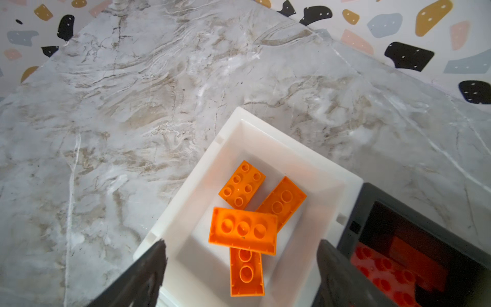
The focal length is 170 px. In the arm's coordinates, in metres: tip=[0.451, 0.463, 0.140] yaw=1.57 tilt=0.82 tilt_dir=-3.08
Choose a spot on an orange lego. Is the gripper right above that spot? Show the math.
Orange lego: at (243, 184)
Where the gripper would land: (246, 237)
Offset right in the picture ~ -0.003 m
Offset up in the picture ~ 0.050 m
Picture right, in the arm's axes = (cos(yaw), sin(yaw)) = (cos(1.57), sin(1.57)) = (0.001, 1.000)
Picture up, in the arm's axes = (-sin(yaw), cos(yaw)) = (-1.000, 0.001)
Move = offset right * picture right + offset up * picture up = -0.003 * (0.001, 1.000) + 0.050 * (-1.000, 0.001) = (-0.050, -0.003) m
New position = tip + move = (0.451, 0.463) + (-0.050, -0.003) = (0.401, 0.460) m
Length of the move = sqrt((-0.050)**2 + (-0.003)**2) = 0.050 m
Lined up (within 0.02 m)? 0.050 >= 0.02, so no
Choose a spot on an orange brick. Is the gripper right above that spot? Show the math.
Orange brick: at (282, 203)
Where the gripper would land: (246, 237)
Offset right in the picture ~ 0.041 m
Offset up in the picture ~ 0.031 m
Picture right, in the arm's axes = (cos(yaw), sin(yaw)) = (cos(1.57), sin(1.57)) = (0.001, 1.000)
Picture up, in the arm's axes = (-sin(yaw), cos(yaw)) = (-1.000, 0.001)
Move = offset right * picture right + offset up * picture up = 0.041 * (0.001, 1.000) + 0.031 * (-1.000, 0.001) = (-0.031, 0.041) m
New position = tip + move = (0.451, 0.463) + (-0.031, 0.041) = (0.420, 0.504) m
Length of the move = sqrt((-0.031)**2 + 0.041**2) = 0.051 m
Lined up (within 0.02 m)? 0.051 >= 0.02, so no
